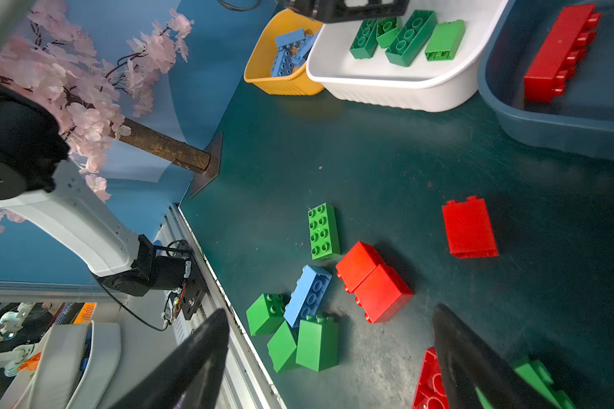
**Question:** Which would a vertical shutter slit moving right-to-left across the frame expose last, the light blue lego at (313, 283) or the long red lego at (572, 33)?
**Answer:** the light blue lego

**Question:** In a 180-degree rotated copy of this photo, is the gripper to the left of the long red lego at (572, 33)?
**Answer:** no

